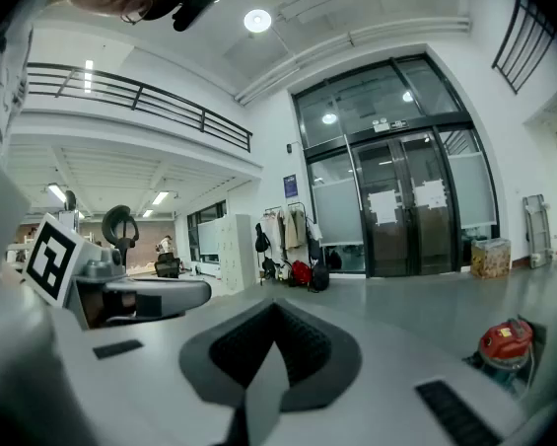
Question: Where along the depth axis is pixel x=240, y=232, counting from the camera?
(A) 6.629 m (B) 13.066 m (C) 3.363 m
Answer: (C)

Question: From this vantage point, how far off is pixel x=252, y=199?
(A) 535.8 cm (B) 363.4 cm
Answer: (B)

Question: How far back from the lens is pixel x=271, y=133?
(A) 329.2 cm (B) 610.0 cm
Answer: (A)

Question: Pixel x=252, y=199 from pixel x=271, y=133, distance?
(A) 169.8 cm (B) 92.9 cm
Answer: (A)

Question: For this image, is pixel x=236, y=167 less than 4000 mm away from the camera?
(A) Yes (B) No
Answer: (A)

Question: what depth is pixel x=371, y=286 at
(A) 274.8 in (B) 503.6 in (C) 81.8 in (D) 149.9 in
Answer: (C)

